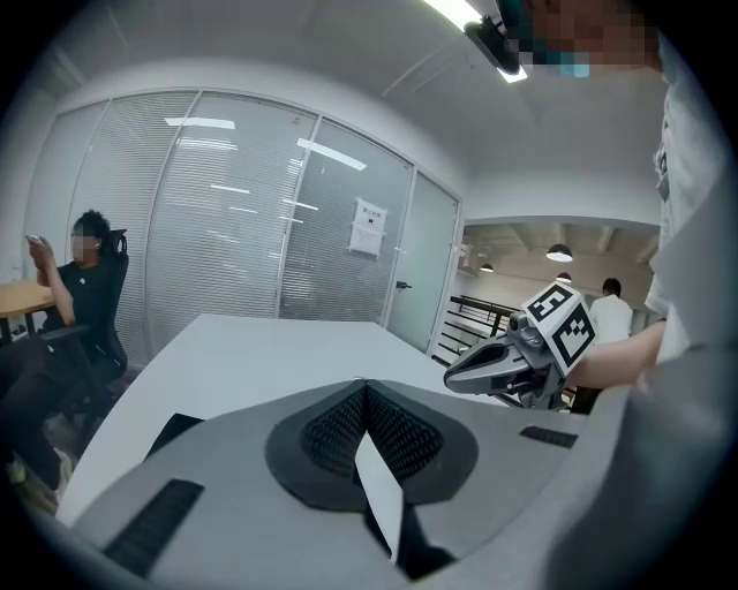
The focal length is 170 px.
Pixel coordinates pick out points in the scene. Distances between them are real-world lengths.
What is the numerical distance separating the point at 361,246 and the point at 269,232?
771mm

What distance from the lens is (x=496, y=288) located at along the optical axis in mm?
3250

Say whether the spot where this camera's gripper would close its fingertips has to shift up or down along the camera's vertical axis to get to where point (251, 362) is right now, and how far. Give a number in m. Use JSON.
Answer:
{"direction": "down", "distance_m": 0.149}

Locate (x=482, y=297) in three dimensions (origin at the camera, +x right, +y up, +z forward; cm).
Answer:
(250.3, -4.7, 347.6)

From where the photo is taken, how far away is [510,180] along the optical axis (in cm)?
176.2

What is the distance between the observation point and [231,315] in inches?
43.25

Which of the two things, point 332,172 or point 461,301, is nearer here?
point 332,172

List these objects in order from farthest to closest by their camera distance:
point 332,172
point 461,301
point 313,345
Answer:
point 461,301, point 332,172, point 313,345

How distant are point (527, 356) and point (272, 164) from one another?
164.3 cm

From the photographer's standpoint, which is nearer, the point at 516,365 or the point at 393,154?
the point at 516,365

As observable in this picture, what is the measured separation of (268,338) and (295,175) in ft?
3.993

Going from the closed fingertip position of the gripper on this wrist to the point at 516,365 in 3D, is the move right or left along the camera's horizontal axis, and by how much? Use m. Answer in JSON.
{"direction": "right", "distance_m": 0.156}

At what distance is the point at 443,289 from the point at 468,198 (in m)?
1.476

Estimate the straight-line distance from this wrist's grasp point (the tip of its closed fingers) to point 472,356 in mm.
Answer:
181

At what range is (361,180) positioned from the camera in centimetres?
140.5

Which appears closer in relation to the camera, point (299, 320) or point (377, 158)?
point (299, 320)

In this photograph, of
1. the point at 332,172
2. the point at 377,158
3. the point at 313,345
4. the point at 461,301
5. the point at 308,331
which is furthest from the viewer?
the point at 461,301

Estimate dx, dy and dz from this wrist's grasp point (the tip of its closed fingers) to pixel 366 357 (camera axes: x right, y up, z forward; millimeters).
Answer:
(-20, -186, 540)

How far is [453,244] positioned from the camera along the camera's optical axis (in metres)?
2.219

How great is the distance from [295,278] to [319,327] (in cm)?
61.3

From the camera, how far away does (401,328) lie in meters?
2.037

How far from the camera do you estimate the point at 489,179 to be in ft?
6.572

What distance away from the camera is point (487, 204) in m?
2.039

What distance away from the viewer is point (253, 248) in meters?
1.103

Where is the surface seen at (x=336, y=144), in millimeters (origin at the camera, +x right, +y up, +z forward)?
(-284, 1306, 1218)

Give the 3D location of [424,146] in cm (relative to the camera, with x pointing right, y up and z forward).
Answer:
(67.8, 181.7, 169.7)

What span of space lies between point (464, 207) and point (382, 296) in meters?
1.853
